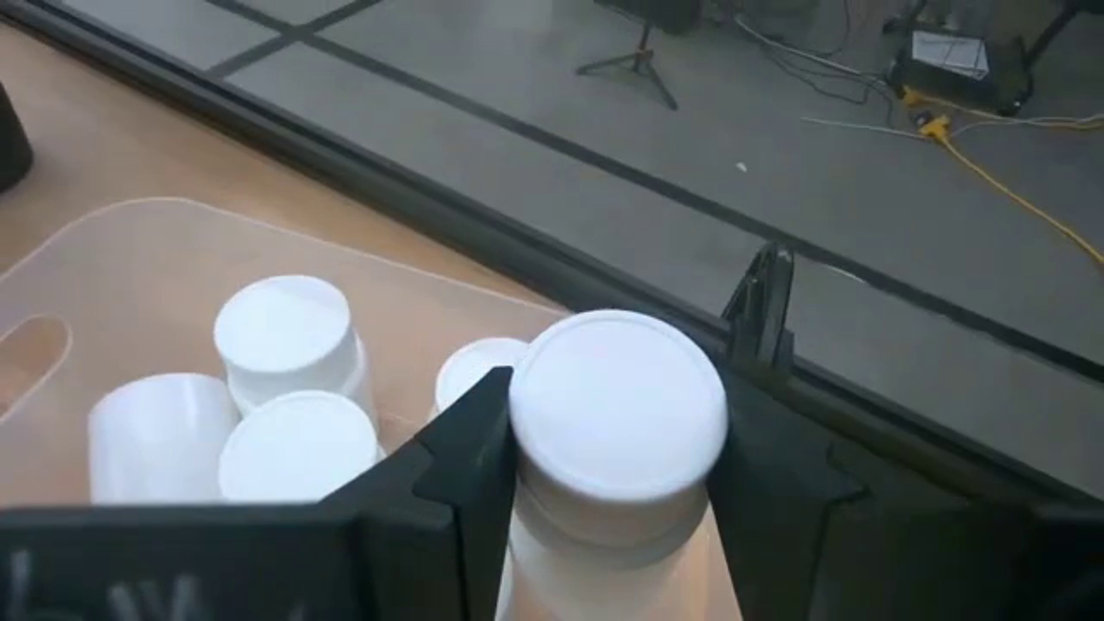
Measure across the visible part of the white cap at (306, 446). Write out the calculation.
True size ≈ 3.7 cm
Edge pixels: (226, 446), (378, 446)
Size in pixels = 378 - 226 = 152 px
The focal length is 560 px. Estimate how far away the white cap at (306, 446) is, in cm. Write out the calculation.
Distance = focal length * true size / size in pixels = 560 * 3.7 / 152 = 13.6 cm
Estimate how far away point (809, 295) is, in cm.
153.5
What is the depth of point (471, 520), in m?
0.07
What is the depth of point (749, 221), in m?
1.72
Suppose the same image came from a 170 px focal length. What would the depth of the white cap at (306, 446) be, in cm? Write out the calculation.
Distance = focal length * true size / size in pixels = 170 * 3.7 / 152 = 4.1 cm
